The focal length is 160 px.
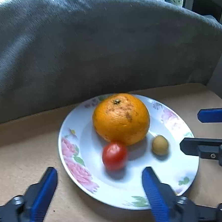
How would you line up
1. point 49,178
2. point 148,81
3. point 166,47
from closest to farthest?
point 49,178 < point 166,47 < point 148,81

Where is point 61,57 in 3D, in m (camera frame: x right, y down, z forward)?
(-0.058, -0.067, 0.175)

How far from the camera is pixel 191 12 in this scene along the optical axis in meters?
0.23

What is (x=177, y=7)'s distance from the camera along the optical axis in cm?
21.4

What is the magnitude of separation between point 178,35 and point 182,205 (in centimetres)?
27.4

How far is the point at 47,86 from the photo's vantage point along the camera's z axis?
0.19m

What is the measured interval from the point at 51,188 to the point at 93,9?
191mm

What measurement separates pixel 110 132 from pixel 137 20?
6.37 inches

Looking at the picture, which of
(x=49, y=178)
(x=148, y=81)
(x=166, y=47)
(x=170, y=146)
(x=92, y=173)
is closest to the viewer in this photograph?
(x=49, y=178)

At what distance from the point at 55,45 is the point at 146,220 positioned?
221mm

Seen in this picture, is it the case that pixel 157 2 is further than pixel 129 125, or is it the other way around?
pixel 157 2

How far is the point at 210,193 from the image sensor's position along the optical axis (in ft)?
0.52

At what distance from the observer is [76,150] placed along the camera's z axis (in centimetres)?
17.4

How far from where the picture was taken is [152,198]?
83 millimetres

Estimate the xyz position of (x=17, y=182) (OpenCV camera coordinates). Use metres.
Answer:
(-0.112, 0.083, 0.147)

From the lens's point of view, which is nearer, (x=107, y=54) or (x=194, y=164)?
(x=194, y=164)

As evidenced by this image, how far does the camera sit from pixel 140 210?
0.466 ft

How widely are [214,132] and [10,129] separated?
0.35m

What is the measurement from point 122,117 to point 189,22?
0.23 metres

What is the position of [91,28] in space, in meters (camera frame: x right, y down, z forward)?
(-0.022, -0.104, 0.173)

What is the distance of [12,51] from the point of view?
0.14 meters

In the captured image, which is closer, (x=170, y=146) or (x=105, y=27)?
(x=105, y=27)

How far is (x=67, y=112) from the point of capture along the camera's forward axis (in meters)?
0.23
